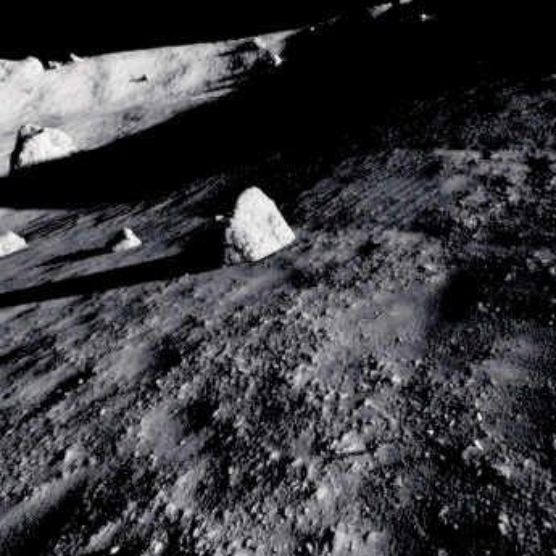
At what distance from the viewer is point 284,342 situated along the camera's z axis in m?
5.08

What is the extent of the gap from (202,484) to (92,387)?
2.36 meters

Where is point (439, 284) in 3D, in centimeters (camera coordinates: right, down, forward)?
(176, 8, 541)

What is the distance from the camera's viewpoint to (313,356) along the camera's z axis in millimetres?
4643

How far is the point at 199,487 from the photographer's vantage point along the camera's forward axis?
3.40m

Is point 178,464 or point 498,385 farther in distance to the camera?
point 178,464

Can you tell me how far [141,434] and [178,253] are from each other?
664 centimetres

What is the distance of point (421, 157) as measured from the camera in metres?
11.5

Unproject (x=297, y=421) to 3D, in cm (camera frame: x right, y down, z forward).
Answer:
(16, 106, 378)

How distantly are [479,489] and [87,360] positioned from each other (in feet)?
15.6

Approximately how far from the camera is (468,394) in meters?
3.44

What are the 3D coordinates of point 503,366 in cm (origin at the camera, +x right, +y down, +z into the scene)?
(165, 65, 358)

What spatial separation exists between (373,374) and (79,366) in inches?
139

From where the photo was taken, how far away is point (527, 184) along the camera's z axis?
314 inches

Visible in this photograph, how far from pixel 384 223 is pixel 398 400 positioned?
5134 mm

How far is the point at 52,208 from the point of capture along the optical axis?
2918cm

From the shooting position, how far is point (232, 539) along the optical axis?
2899 mm

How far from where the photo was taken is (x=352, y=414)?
3666 millimetres

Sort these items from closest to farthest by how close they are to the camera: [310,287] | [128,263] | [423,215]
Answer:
[310,287] → [423,215] → [128,263]

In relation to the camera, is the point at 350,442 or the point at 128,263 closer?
the point at 350,442

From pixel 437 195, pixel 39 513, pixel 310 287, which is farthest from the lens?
pixel 437 195

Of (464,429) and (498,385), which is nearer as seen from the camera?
(464,429)

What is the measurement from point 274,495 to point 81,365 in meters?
3.65
